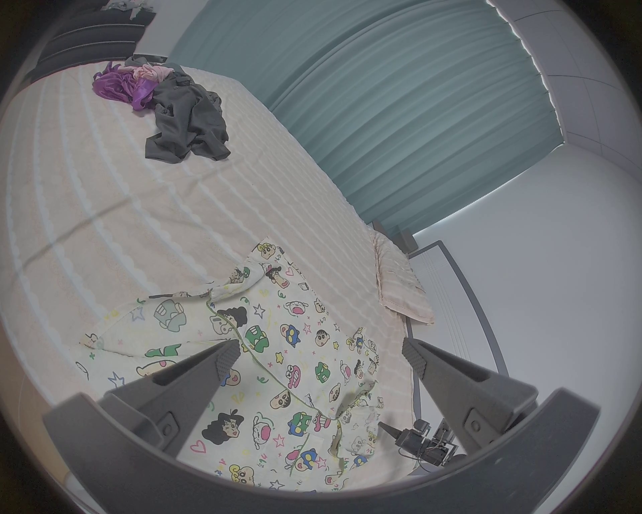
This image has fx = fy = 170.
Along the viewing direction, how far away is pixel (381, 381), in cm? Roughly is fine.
Around 49 centimeters.

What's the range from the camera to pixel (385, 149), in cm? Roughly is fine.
The depth is 123 centimeters.

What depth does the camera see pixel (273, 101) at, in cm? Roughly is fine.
Approximately 111 centimeters.

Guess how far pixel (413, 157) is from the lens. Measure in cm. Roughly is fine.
122 centimeters, roughly.

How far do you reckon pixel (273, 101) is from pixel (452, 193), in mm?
Roughly 1771 millimeters in a straight line.

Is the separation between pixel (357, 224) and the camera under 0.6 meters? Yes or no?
No.

